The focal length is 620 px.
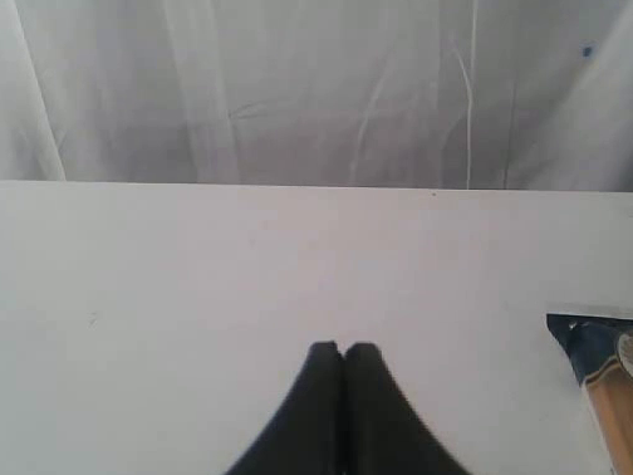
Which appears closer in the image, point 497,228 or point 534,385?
point 534,385

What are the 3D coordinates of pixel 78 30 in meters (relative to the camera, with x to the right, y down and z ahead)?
(-0.292, -0.254, 0.769)

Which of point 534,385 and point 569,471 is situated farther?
point 534,385

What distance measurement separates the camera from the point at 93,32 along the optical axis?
767 millimetres

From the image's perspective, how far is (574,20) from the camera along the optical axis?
2.297ft

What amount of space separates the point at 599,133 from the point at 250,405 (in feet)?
1.901

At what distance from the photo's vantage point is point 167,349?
0.457 metres

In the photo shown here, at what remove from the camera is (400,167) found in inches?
31.91

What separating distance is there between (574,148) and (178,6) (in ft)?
1.694

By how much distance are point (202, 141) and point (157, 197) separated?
0.125m

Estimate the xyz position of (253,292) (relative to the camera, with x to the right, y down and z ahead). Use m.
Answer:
(-0.054, 0.046, 0.527)

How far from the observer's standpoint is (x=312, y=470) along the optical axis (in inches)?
2.95

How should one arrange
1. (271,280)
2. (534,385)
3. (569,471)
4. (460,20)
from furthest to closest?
(460,20) > (271,280) > (534,385) > (569,471)

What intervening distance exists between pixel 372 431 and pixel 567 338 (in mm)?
362

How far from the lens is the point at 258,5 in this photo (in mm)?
729

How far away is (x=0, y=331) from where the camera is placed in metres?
0.487

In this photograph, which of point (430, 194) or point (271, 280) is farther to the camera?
point (430, 194)

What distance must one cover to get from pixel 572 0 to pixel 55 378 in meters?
0.645

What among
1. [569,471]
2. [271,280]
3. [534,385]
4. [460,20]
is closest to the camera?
[569,471]

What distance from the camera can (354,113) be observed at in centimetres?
78.1

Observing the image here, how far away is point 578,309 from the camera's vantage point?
0.485 metres

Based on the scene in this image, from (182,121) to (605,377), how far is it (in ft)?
2.018

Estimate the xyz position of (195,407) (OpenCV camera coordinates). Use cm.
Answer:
(-7.7, 10.8, 40.1)
